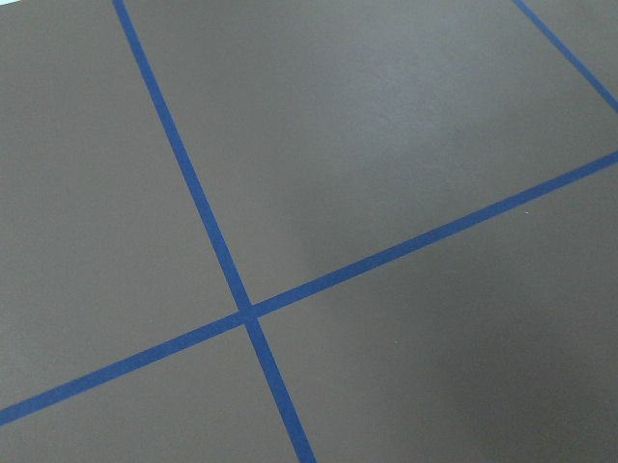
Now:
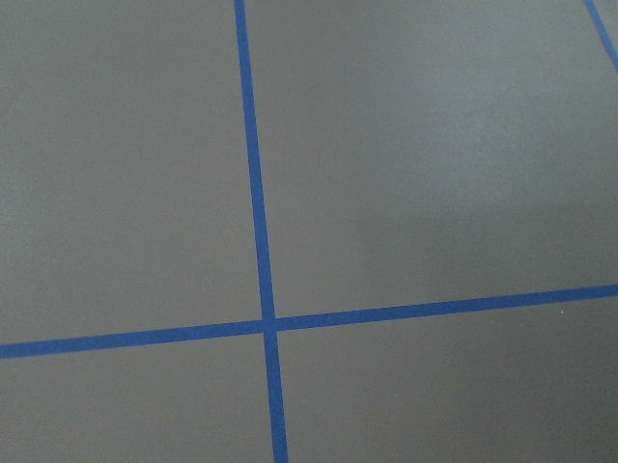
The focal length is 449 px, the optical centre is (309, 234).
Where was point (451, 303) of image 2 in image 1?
[421, 237]
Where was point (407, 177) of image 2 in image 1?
[340, 134]
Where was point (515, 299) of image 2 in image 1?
[480, 214]
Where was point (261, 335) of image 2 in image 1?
[242, 326]
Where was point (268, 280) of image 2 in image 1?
[234, 271]
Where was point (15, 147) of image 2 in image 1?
out of view
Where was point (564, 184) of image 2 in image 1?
[489, 98]
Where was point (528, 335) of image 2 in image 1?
[504, 243]
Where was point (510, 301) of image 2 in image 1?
[476, 217]
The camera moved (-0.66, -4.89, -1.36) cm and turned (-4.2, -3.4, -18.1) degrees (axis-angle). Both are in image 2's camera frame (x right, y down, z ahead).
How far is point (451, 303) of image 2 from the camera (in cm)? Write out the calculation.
In image 1: (421, 237)
Lens distortion: small
With the camera's turn undone = (421, 237) rotated by (4.2, 3.4, 18.1) degrees = (448, 244)
Shift in y = 244 - 303 = -59 px
Pixels from centre = 244 - 234 = 10 px
Depth = (focal length * move down - pixels from centre * move ahead) / shift = (449 * (-4.89) - 10 * (-1.36)) / (-59) = (-2195.61 - (-13.6)) / (-59) = -2182.01 / (-59) = 37.0 cm
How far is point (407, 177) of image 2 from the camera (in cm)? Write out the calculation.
In image 1: (340, 134)
Lens distortion: small
With the camera's turn undone = (340, 134) rotated by (4.2, 3.4, 18.1) degrees = (403, 118)
Shift in y = 118 - 177 = -59 px
Pixels from centre = 118 - 234 = -116 px
Depth = (focal length * move down - pixels from centre * move ahead) / shift = (449 * (-4.89) - (-116) * (-1.36)) / (-59) = (-2195.61 - 157.76) / (-59) = -2353.37 / (-59) = 39.9 cm
